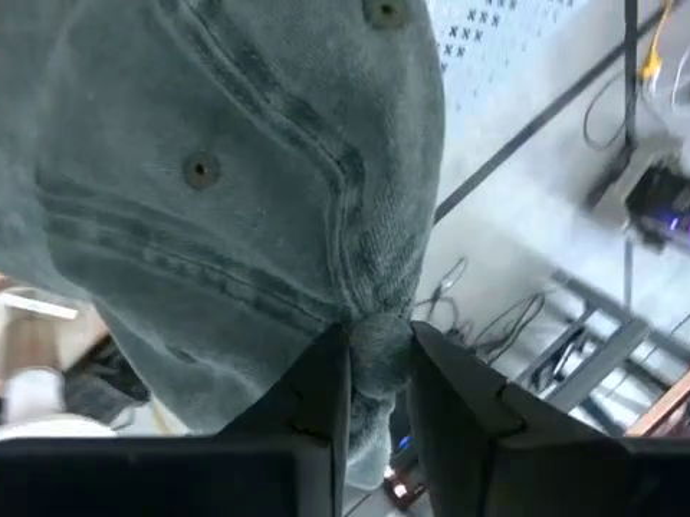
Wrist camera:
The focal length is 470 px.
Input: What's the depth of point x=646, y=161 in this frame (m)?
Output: 2.40 metres.
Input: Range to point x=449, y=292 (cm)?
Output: 222 centimetres.
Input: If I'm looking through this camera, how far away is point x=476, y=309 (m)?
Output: 2.40 metres.
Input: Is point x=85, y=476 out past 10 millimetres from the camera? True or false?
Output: True.
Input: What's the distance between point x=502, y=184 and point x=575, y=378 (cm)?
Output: 97 centimetres.
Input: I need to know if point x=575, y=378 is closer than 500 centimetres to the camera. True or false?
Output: True.
